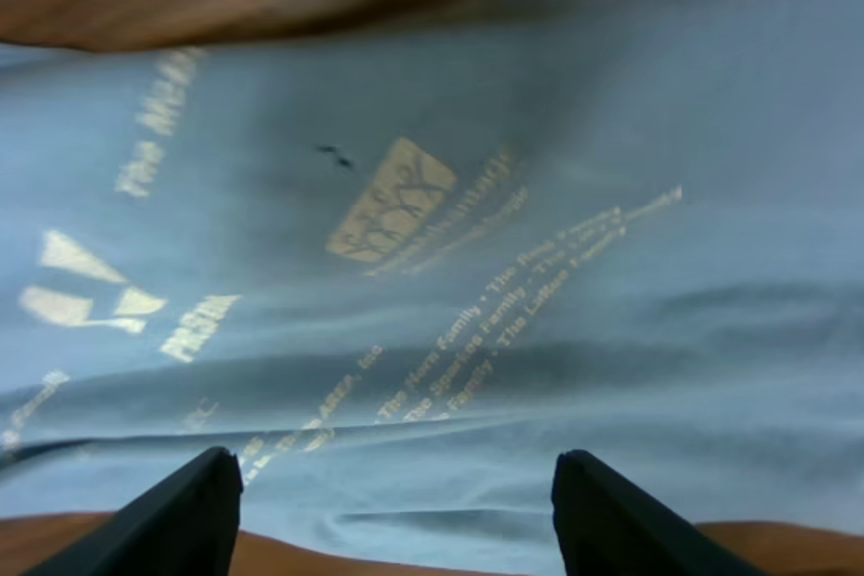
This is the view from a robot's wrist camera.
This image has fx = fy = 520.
Which ways, and how much each, should the gripper shift so its fingertips land on the blue cloth at (405, 261)?

0 cm right; 1 cm up; 9 cm forward

